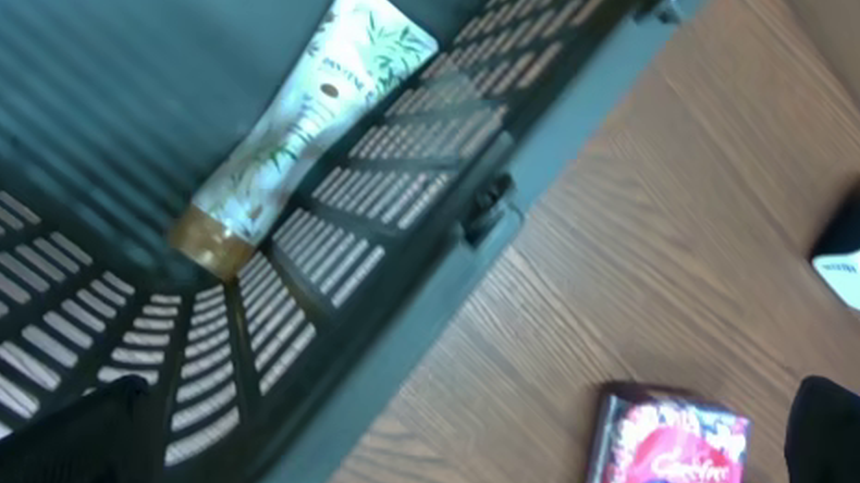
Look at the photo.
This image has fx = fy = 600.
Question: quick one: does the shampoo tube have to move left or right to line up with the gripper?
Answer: Right

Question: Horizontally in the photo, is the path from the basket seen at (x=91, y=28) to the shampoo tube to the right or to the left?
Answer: Right

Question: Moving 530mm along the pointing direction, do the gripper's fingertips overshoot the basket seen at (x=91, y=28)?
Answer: Yes

